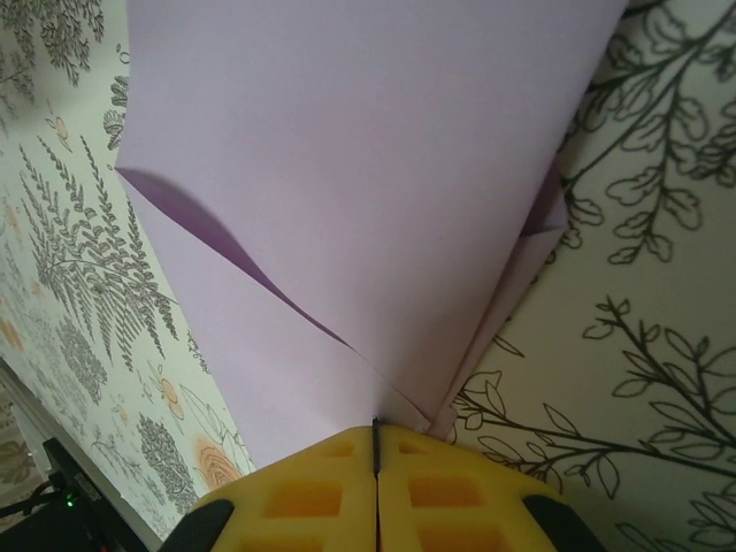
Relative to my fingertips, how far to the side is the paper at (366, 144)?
2 mm to the left
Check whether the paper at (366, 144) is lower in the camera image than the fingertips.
no
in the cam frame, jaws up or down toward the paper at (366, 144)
up
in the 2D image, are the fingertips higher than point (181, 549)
yes
